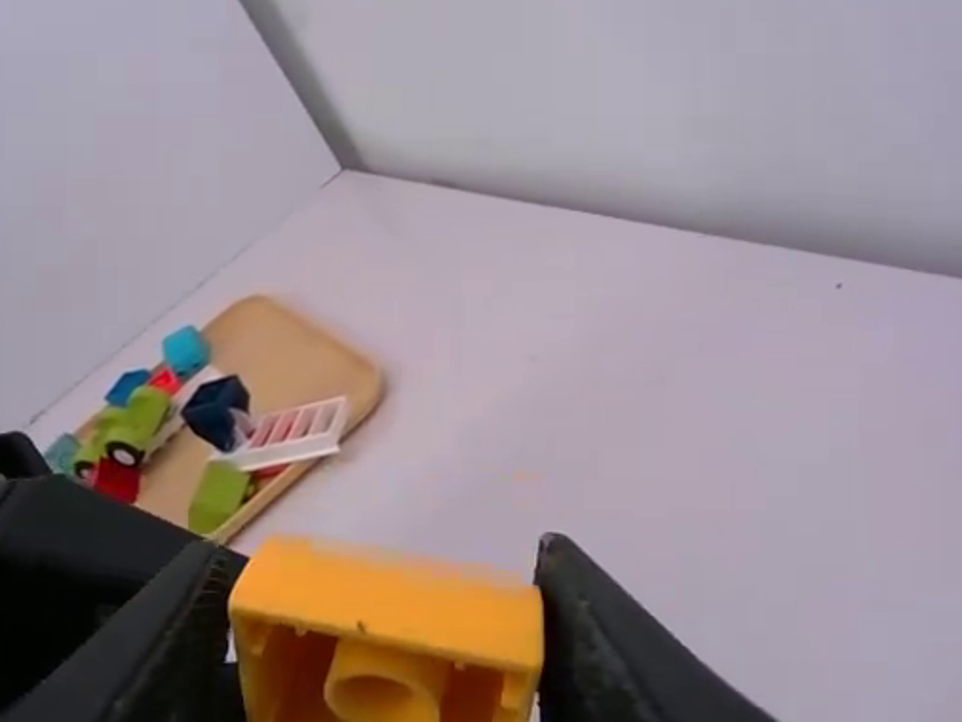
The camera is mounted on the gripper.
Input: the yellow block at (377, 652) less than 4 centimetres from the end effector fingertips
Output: Yes
